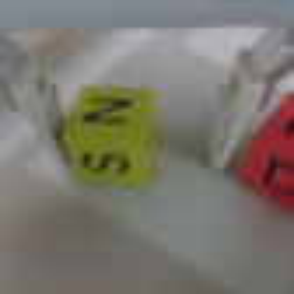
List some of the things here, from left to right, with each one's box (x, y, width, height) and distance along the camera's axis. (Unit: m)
1. yellow letter cube: [60, 88, 98, 98]; 0.155 m
2. red letter cube: [238, 94, 56, 116]; 0.159 m

